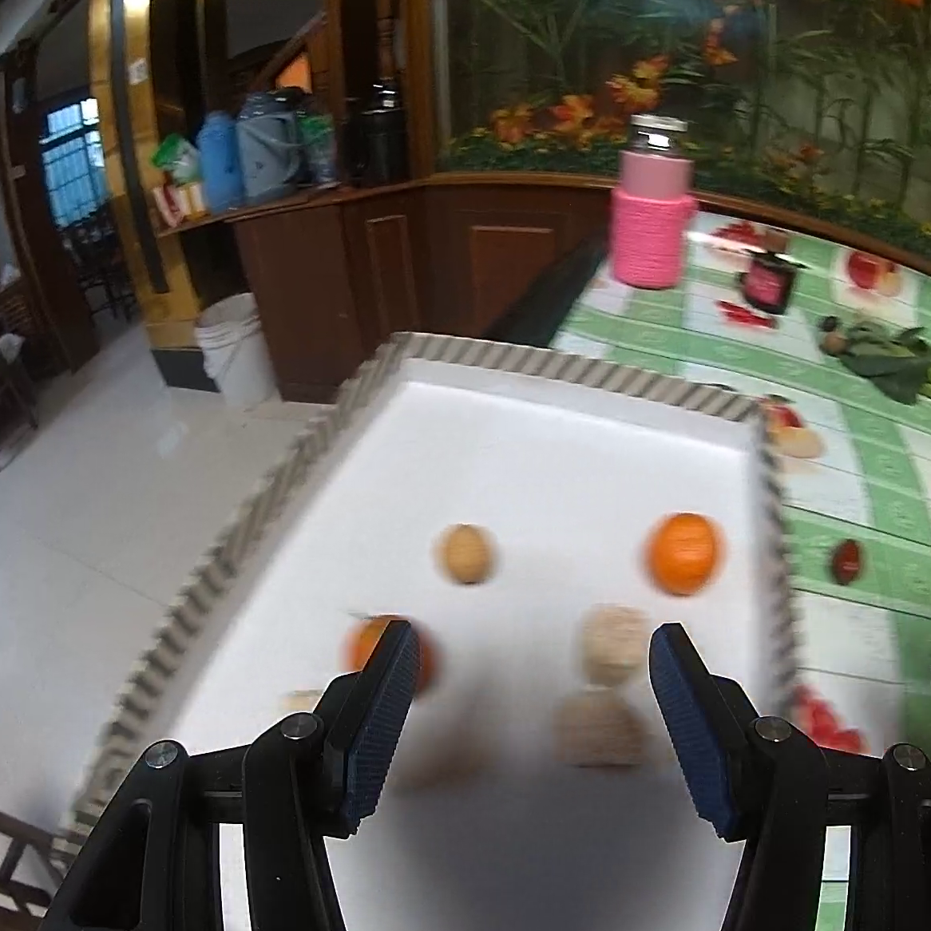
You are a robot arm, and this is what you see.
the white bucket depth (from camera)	144 centimetres
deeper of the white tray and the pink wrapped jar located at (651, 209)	the pink wrapped jar
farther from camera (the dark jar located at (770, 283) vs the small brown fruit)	the dark jar
